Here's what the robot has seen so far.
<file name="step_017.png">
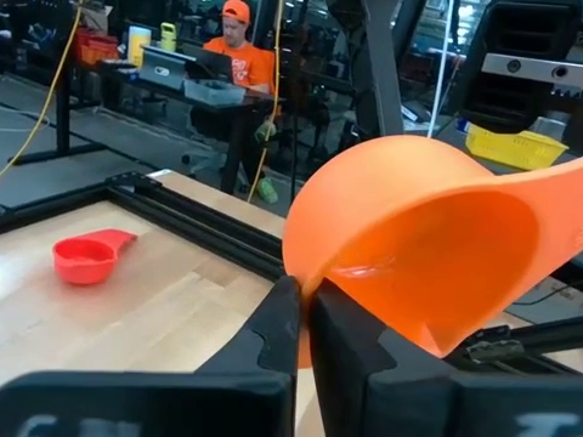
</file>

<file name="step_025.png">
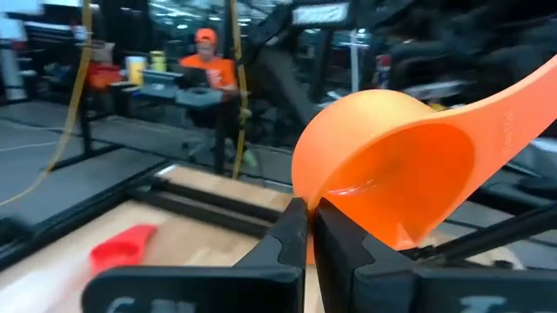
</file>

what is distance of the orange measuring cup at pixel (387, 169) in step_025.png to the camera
156 millimeters
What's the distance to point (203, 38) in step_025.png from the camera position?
2677 millimeters
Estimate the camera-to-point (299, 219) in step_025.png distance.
84 millimeters
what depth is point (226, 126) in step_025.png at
2128 millimeters
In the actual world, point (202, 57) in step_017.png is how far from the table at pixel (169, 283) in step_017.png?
1697 millimeters
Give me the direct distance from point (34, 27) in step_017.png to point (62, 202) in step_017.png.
1995 millimeters
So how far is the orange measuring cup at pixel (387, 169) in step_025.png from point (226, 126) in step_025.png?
2044 millimeters
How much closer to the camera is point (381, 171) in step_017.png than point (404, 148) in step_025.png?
38 millimeters
